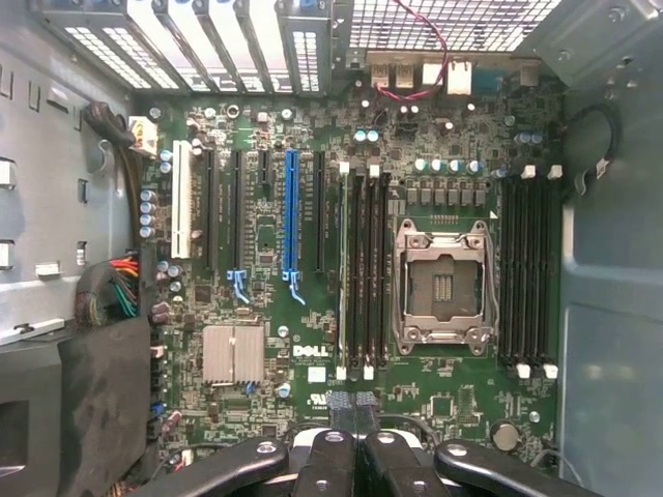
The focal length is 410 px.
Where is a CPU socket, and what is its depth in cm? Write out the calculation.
Position in the image: (438, 295)
Edge pixels: (442, 233), (442, 344)
Span in pixels = 344 − 233 = 111 px
Physical span ≈ 8.5 cm
Distance from the camera = focal length × physical span / span in pixels = 410 × 8.5 / 111 = 31.4 cm
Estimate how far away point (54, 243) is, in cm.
22.9
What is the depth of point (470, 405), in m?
0.318
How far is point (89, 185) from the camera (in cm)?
26.1
